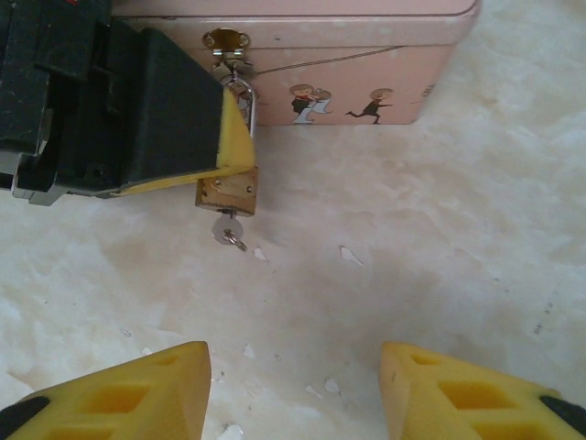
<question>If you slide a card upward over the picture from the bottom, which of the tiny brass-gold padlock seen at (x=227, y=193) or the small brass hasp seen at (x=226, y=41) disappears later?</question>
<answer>the small brass hasp</answer>
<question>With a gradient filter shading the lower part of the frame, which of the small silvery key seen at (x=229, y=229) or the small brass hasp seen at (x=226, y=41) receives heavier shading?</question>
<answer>the small silvery key</answer>
